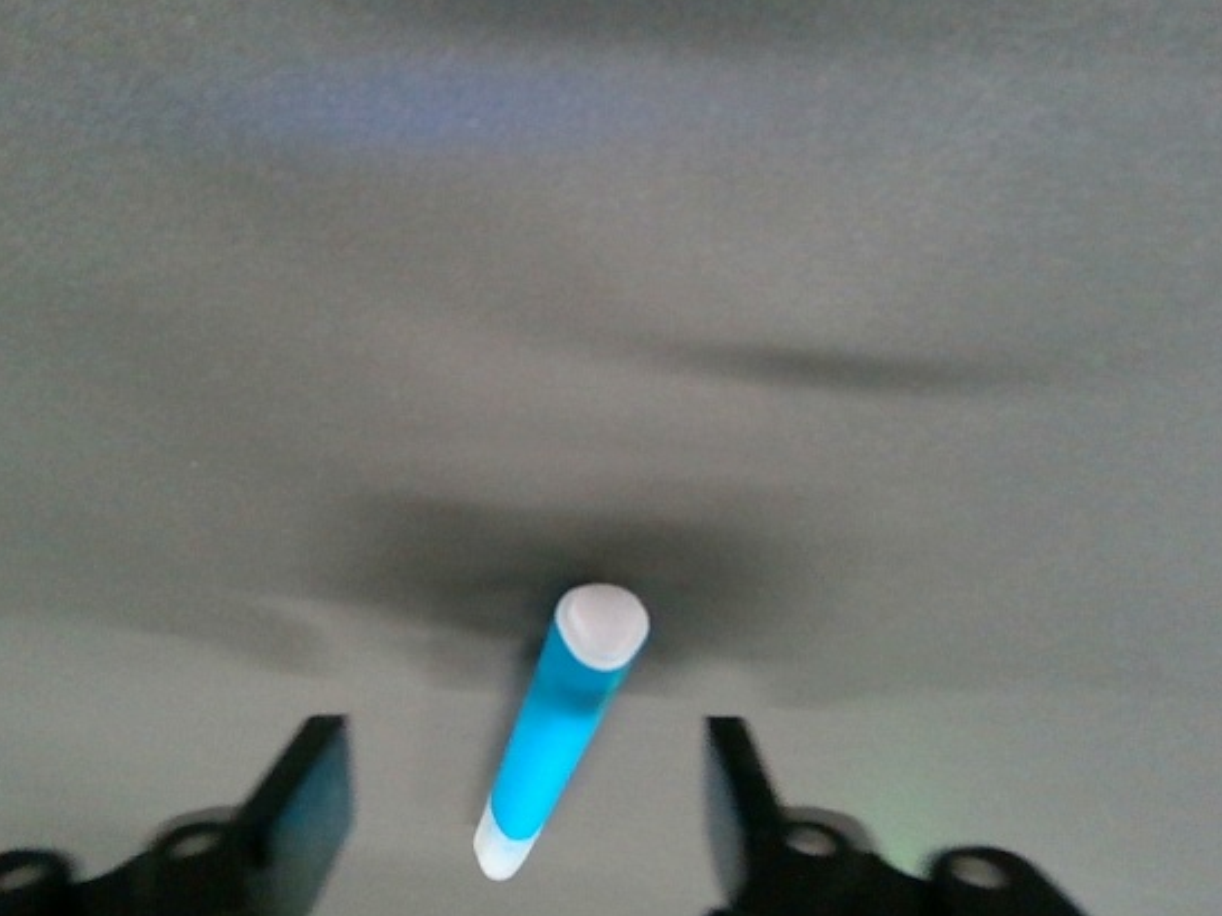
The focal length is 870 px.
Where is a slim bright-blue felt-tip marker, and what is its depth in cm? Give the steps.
Pixel: (559, 727)
Endpoints: (518, 713), (585, 749)
Apparent size = √((585 − 518)² + (749 − 713)²) = 76 px
Physical size ≈ 1.4 cm
Distance = focal length × physical size ÷ apparent size = 870 × 1.4 ÷ 76 = 16.0 cm
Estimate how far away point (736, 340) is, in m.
0.10
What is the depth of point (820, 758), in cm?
18.8
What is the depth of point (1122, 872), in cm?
23.0
